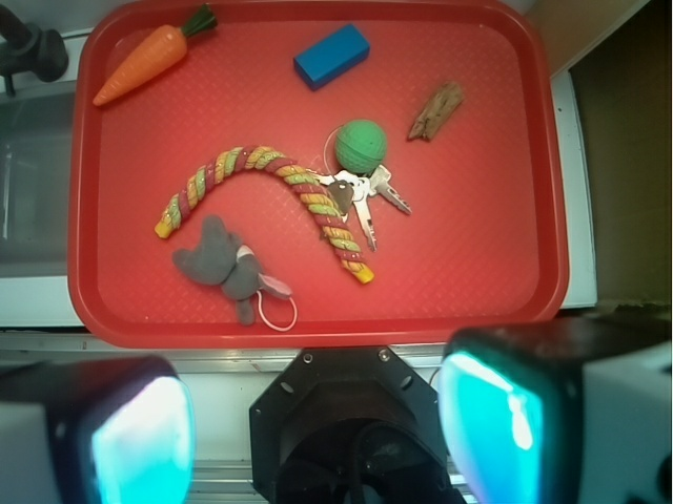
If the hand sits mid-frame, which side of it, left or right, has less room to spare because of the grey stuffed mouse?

left

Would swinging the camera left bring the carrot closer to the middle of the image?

yes

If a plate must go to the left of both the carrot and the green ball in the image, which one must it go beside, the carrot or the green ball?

the carrot

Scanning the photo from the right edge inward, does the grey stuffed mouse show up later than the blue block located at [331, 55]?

yes

